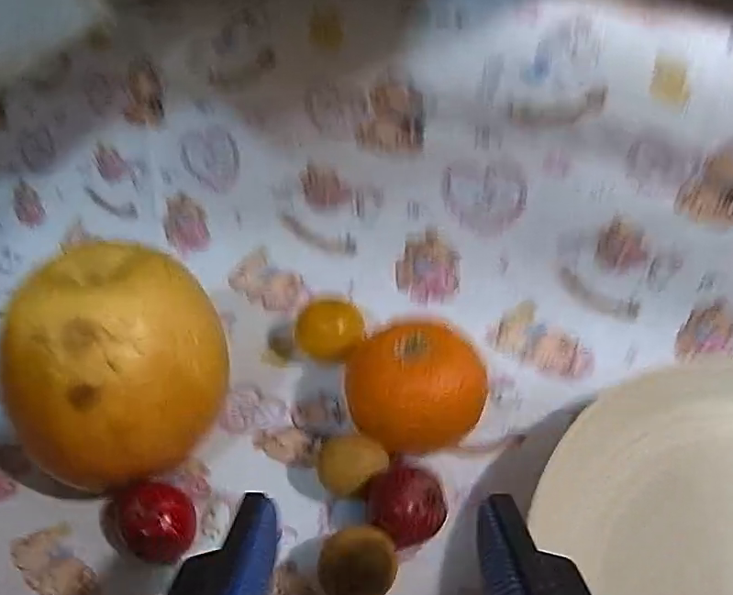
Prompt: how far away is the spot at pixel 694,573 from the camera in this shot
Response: I'd say 14.4 cm.

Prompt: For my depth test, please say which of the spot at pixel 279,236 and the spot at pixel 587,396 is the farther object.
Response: The spot at pixel 279,236 is farther.

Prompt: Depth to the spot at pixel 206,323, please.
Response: Somewhere near 18.5 cm.

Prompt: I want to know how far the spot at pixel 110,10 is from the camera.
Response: Roughly 17.2 cm.

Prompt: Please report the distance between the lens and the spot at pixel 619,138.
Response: The depth is 19.1 cm.

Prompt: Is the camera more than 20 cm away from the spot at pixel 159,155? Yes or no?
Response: Yes.

